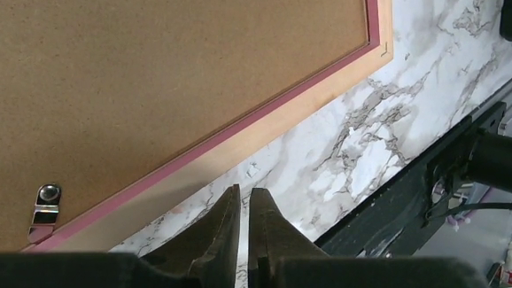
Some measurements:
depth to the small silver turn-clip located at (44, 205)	12 centimeters.
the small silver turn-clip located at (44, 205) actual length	2 centimeters.
